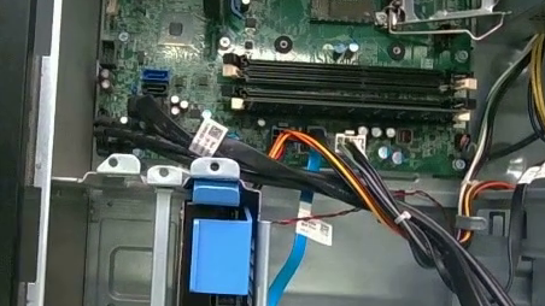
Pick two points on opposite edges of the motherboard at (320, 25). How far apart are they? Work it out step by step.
Actual span ~ 23.2 cm
Endpoints: (103, 13), (465, 33)
Span in pixels = sqrt((465 - 103)**2 + (33 - 13)**2) = 363 px
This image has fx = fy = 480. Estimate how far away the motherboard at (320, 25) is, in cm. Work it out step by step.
Depth = focal length * actual span / span in pixels = 480 * 23.2 / 363 = 30.7 cm
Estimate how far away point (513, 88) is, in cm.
31.7
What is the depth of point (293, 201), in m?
0.273
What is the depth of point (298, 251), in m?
0.258
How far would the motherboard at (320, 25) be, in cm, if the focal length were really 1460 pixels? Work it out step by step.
Depth = focal length * actual span / span in pixels = 1460 * 23.2 / 363 = 93.3 cm
